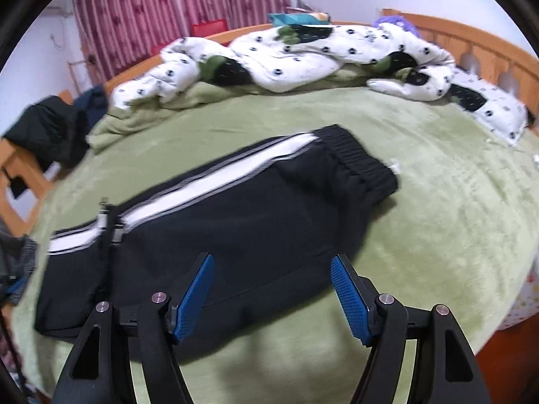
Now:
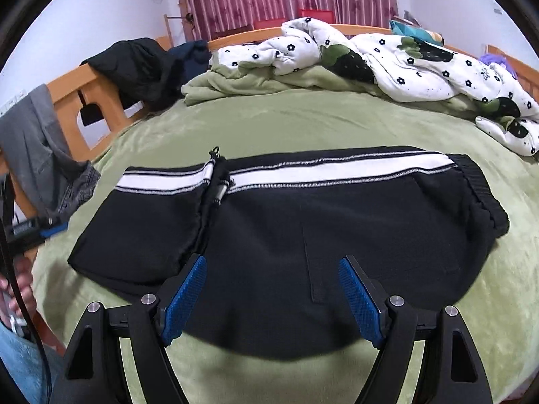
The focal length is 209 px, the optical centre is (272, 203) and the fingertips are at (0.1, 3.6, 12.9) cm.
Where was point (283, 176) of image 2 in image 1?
[159, 206]
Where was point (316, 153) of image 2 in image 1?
[183, 176]
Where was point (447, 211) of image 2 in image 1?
[314, 190]
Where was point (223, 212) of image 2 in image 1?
[123, 251]
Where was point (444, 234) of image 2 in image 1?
[314, 215]
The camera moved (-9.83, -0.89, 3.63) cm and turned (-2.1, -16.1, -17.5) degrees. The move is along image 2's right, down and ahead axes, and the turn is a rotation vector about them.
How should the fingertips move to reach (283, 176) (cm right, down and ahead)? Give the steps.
Match in image 1: (159, 206)
Lens distortion: too large to triangulate
Depth by eye ≈ 30.0 cm
Right of the camera = (x − centre x) × depth ÷ focal length = (283 − 272) × 30.0 ÷ 209 = 1.6 cm
Down from the camera = (y − centre y) × depth ÷ focal length = (176 − 203) × 30.0 ÷ 209 = -3.9 cm
From the fingertips = (right, down, depth) − fingertips = (1.6, -3.9, 30.0) − (0.1, 3.6, 12.9) = (1.5, -7.5, 17.1) cm
Is that point where the fingertips would close? no
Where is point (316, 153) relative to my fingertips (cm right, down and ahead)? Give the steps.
Match in image 1: (183, 176)
Lens distortion: too large to triangulate
Depth by eye ≈ 31.3 cm
Right of the camera ≈ 6.8 cm
Down from the camera ≈ -7.6 cm
From the fingertips = (right, down, depth) − fingertips = (6.8, -7.6, 31.3) − (0.1, 3.6, 12.9) = (6.7, -11.2, 18.4) cm
Is that point where the fingertips would close? no
